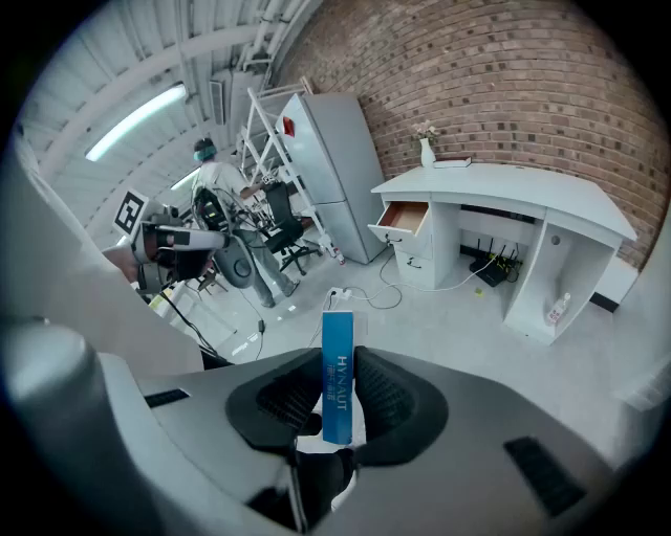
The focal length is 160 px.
I'd like the distance from the camera to the spot at pixel (362,191). Reply in plain English.
Answer: Estimated at 1.55 m.
What depth would a depth sensor at the camera report for the spot at pixel (336,149)? Reply in plain English.
Answer: Maybe 1.24 m.
Now determine: the spot at pixel (430,317) or the spot at pixel (236,350), which is farther from the camera? Reply in plain English.
Answer: That would be the spot at pixel (236,350).
